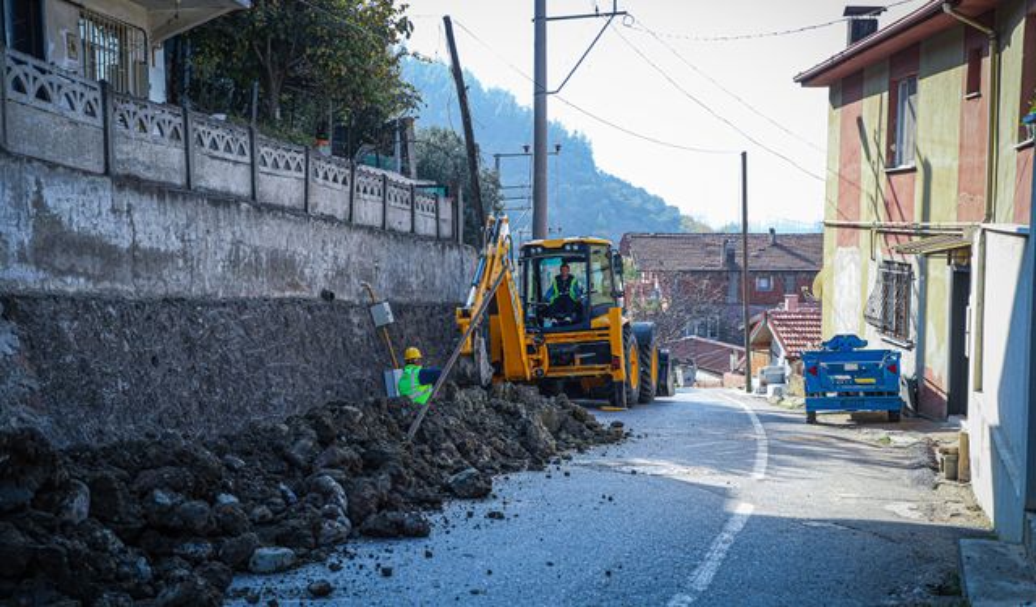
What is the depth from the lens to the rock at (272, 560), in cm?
766.8
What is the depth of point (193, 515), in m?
7.855
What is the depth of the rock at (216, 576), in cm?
716.8
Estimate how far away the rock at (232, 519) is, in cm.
810.9
